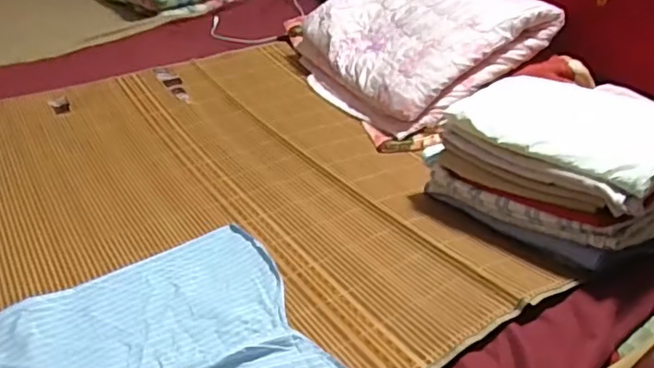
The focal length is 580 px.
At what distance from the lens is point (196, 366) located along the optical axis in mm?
566

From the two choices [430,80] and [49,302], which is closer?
[49,302]

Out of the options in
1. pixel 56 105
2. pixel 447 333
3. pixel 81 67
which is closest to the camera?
pixel 447 333

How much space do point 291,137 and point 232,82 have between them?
0.261 metres

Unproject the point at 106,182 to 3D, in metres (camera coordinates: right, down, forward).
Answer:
(-0.343, -0.002, 0.920)

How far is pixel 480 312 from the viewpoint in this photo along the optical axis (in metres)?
0.622

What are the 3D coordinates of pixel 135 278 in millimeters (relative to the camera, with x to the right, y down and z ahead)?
(-227, 113, 699)

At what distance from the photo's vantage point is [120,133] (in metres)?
1.053

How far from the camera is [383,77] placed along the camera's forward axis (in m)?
1.065

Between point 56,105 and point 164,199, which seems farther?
point 56,105

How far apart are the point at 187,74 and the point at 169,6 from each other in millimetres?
380

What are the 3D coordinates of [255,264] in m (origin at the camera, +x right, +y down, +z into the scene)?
(-0.089, 0.101, 0.729)

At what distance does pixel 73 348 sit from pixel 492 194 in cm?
52.3

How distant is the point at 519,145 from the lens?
0.719m

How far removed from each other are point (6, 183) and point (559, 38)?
98.9cm

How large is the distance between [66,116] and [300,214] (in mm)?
546

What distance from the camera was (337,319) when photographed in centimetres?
64.4

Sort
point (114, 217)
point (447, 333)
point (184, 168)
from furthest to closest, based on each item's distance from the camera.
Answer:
1. point (184, 168)
2. point (114, 217)
3. point (447, 333)

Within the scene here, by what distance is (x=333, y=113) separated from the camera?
3.609 ft

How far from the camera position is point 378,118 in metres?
1.062

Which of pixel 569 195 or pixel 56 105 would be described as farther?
pixel 56 105

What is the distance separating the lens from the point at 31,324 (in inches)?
24.61

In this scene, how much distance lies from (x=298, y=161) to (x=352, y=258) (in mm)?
266
